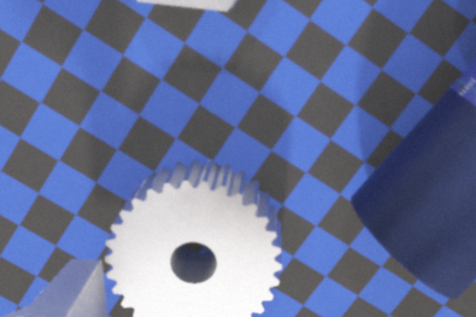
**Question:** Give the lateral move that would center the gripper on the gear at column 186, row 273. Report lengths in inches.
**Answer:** 1.3 inches left

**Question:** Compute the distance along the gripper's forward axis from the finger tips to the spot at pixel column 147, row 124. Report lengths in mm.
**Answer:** approximately 16 millimeters

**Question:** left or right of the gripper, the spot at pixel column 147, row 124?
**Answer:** left

